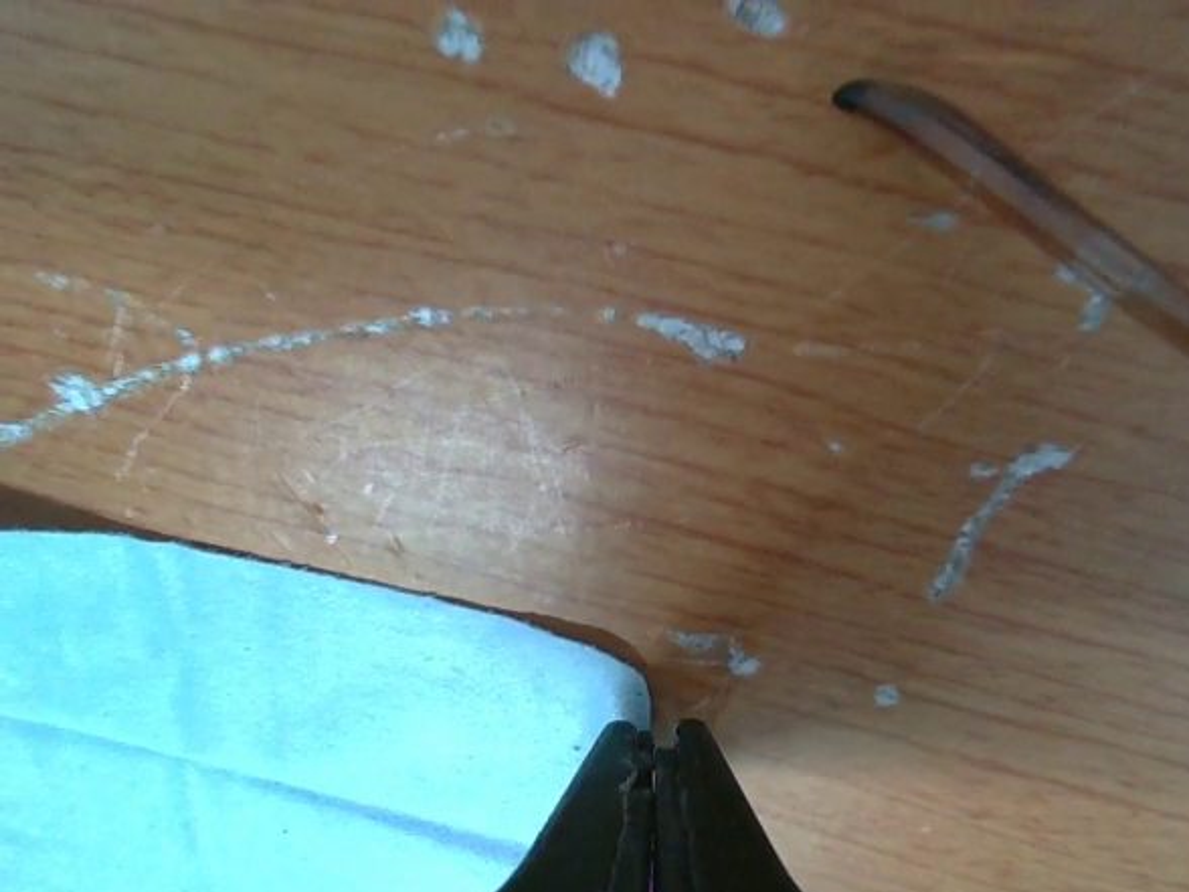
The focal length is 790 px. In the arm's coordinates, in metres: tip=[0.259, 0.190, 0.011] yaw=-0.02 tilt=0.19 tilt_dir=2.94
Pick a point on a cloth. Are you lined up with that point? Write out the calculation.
Cloth: pixel (271, 767)
Going straight down, the gripper lands at: (663, 732)
Error right in the picture ≈ -0.059 m
Error up in the picture ≈ -0.015 m
Picture right, in the arm's axes = (cos(yaw), sin(yaw)) = (cos(-0.02), sin(-0.02)) = (1.000, -0.020)
Picture up, in the arm's axes = (-sin(yaw), cos(yaw)) = (0.020, 1.000)
Move = error right × picture right + error up × picture up = -0.059 × (1.000, -0.020) + (-0.015) × (0.020, 1.000) = (-0.059, -0.014) m
Goal = tip + move = (0.259, 0.190) + (-0.059, -0.014) = (0.200, 0.176) m
Length of the move = √((-0.059)² + (-0.014)²) = 0.061 m
Lined up (within 0.02 m)? 0.061 ≥ 0.02, so no
